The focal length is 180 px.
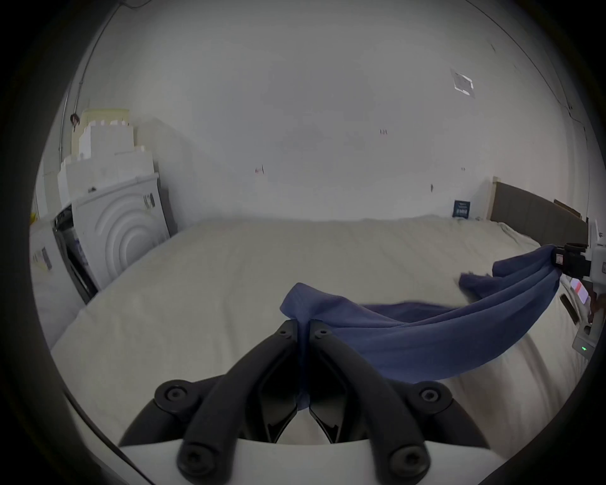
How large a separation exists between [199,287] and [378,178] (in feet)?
3.02

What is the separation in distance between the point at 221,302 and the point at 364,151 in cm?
88.4

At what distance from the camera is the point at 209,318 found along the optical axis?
0.30 metres

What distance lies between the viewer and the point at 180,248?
0.60 metres

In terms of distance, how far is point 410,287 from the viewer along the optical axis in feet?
1.21

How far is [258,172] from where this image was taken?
2.802 ft

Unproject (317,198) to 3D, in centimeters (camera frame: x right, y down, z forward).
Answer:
(7.5, -23.0, 90.6)

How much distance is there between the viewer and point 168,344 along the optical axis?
9.15 inches

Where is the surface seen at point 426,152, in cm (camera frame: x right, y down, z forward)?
(69.4, -50.8, 77.0)

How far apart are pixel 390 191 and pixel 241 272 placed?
0.84 m

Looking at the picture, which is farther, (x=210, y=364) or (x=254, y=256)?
(x=254, y=256)

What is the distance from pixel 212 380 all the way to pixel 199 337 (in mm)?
278

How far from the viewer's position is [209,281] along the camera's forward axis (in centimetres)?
41.3

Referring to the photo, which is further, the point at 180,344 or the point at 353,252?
the point at 353,252

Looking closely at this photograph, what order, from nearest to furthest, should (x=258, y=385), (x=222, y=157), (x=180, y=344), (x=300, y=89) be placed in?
(x=258, y=385) < (x=180, y=344) < (x=300, y=89) < (x=222, y=157)

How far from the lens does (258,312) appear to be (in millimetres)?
326

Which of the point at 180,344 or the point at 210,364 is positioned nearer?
the point at 210,364

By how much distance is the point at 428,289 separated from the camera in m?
0.35

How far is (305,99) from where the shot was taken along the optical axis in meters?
0.69

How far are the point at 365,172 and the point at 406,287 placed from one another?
66.7cm

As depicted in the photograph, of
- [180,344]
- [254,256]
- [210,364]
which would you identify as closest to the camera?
[210,364]

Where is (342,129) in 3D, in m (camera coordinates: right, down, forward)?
(0.193, -0.558, 0.752)

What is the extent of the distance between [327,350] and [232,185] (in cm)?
96.5
